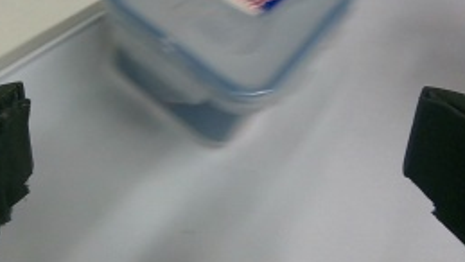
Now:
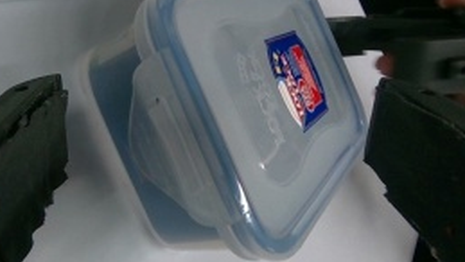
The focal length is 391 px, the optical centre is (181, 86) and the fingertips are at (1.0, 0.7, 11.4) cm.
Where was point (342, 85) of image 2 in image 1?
out of view
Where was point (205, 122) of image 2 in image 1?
[164, 42]
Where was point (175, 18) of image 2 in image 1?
out of view
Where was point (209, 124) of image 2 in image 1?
[168, 45]
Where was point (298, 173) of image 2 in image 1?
[270, 42]
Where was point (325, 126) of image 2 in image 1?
[297, 3]
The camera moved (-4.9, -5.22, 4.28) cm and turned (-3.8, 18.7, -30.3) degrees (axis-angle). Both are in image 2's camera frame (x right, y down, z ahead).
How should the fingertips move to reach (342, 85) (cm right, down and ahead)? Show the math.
Match in image 1: out of view, so can't triangulate
Estimated depth ≈ 18.4 cm
Right of the camera = (x − centre x) × depth / focal length = (342 − 181) × 18.4 / 391 = 7.6 cm
Down from the camera = (y − centre y) × depth / focal length = (85 − 86) × 18.4 / 391 = 0.0 cm
From the fingertips = (right, down, depth) − fingertips = (7.6, 0.0, 18.4) − (1.0, 0.7, 11.4) = (6.6, -0.7, 7.0) cm
Between the fingers? no
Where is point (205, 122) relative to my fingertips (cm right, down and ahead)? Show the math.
Match in image 1: (164, 42)
Lens distortion: small
With the camera's turn undone = (164, 42) rotated by (3.8, -18.7, 30.3) degrees = (69, -24)
Parallax in y = -24 − 122 = -146 px
Pixels from centre = -24 − 86 = -110 px
Depth = (focal length × move down − pixels from centre × move ahead) / parallax = (391 × (-5.22) − (-110) × 4.28) / (-146) = (-2041.02 − (-470.8)) / (-146) = -1570.22 / (-146) = 10.8 cm
Right of the camera = (x − centre x) × depth / focal length = (205 − 181) × 10.8 / 391 = 0.7 cm
Down from the camera = (y − centre y) × depth / focal length = (122 − 86) × 10.8 / 391 = 1.0 cm
From the fingertips = (right, down, depth) − fingertips = (0.7, 1.0, 10.8) − (1.0, 0.7, 11.4) = (-0.3, 0.3, -0.6) cm
Between the fingers? yes
